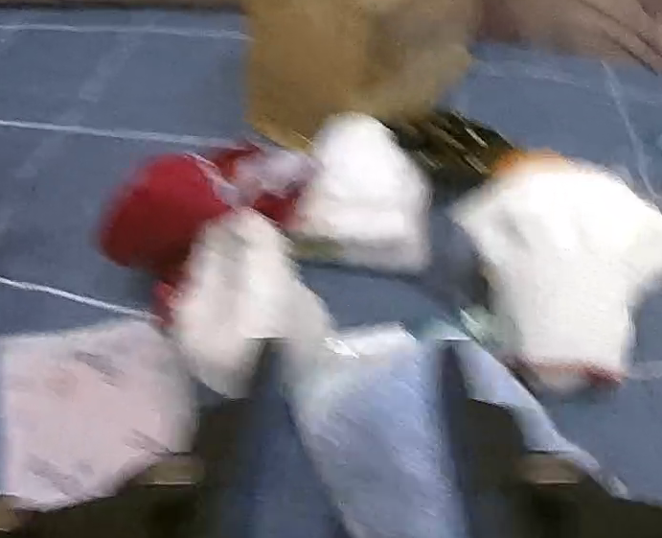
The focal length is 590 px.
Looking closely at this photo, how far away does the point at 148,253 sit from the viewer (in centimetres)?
23.2

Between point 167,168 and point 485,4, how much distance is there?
0.32 meters

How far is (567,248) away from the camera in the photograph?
0.22 metres

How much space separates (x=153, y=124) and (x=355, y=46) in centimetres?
14.9

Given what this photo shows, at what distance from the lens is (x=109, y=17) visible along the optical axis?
433 mm

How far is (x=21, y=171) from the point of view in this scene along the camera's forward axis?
317 millimetres

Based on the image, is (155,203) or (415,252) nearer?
(155,203)

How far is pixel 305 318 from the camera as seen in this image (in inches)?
7.67

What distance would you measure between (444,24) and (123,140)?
0.21 metres

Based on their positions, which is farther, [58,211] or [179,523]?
[58,211]

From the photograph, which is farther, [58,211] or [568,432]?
[58,211]

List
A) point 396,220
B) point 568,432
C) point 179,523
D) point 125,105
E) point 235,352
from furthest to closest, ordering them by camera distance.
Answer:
point 125,105 > point 396,220 > point 568,432 > point 235,352 > point 179,523

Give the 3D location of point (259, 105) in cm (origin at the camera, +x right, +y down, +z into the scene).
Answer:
(-4.2, -9.5, 33.3)

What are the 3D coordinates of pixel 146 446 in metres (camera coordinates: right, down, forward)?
(-0.067, 0.066, 0.202)

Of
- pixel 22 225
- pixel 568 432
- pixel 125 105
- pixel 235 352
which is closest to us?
pixel 235 352

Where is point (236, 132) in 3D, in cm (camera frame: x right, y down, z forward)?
(-5.8, -8.1, 34.6)

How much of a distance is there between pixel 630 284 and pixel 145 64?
0.34 metres

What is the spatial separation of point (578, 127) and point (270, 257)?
265 mm

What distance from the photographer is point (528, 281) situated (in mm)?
222

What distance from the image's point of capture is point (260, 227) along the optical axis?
8.01 inches

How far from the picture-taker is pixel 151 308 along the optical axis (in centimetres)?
25.9

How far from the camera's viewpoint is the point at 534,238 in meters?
0.22

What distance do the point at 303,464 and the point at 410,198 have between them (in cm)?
13.6
